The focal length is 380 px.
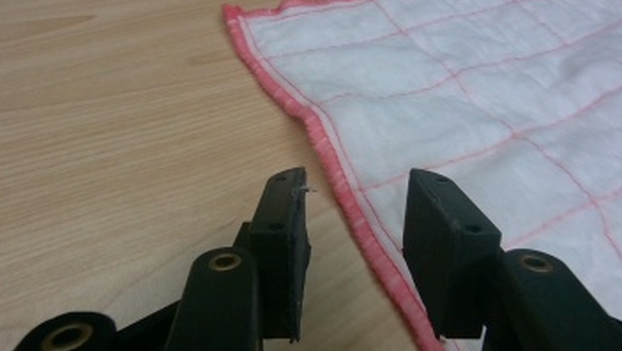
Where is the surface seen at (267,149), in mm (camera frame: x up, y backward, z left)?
(11, -163, 18)

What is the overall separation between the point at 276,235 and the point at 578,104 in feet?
0.643

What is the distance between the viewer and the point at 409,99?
188 millimetres

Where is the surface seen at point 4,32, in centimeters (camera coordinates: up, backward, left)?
(7.0, -19.2, 15.0)

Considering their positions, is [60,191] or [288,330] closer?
[288,330]

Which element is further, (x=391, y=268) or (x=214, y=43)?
(x=214, y=43)

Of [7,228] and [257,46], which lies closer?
[7,228]

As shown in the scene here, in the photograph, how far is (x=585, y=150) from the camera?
0.177 m

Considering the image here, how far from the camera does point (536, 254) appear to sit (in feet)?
0.231

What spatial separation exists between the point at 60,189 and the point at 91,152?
0.062 feet

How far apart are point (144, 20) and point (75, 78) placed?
0.168 feet

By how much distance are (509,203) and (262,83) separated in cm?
12.3

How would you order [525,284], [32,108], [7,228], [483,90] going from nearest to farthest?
[525,284] → [7,228] → [32,108] → [483,90]

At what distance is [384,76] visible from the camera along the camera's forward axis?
0.643 ft

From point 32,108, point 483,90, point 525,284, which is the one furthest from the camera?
point 483,90

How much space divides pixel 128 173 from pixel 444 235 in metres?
0.124

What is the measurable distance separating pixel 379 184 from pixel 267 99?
6.6 centimetres

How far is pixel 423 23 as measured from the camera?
226 mm

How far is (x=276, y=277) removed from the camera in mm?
77

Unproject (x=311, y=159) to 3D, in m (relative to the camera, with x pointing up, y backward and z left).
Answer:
(0.007, -0.163, 0.000)

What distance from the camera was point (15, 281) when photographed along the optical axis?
0.406 ft

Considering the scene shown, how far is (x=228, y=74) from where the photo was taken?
0.616 ft

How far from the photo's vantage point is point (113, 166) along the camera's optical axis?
0.152 m
